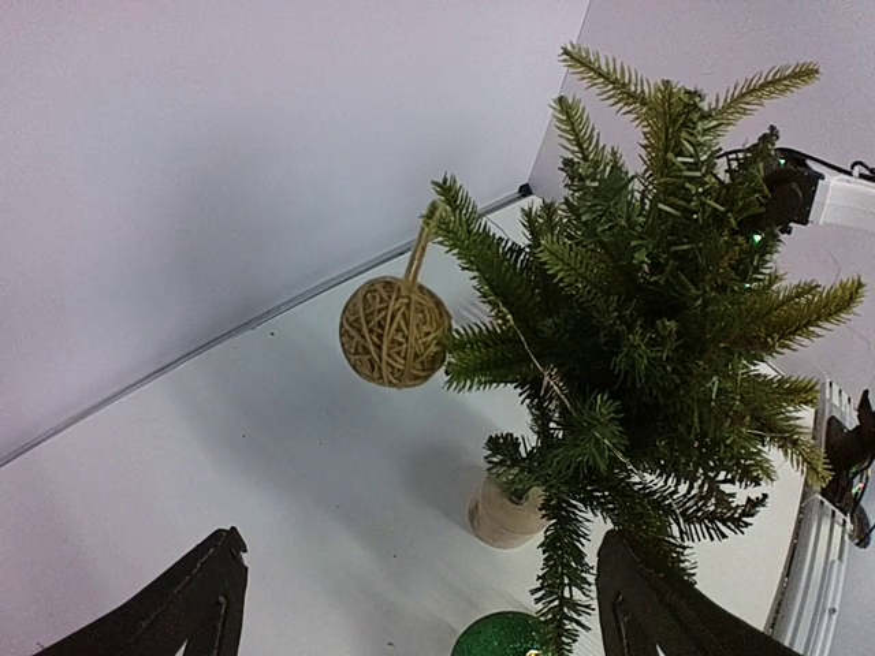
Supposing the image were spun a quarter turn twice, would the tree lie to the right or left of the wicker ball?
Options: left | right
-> left
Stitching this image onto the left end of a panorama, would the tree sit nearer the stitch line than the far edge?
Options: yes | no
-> yes
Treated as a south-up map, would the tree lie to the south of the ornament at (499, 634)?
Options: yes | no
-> yes
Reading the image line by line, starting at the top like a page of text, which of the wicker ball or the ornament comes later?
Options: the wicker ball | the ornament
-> the ornament
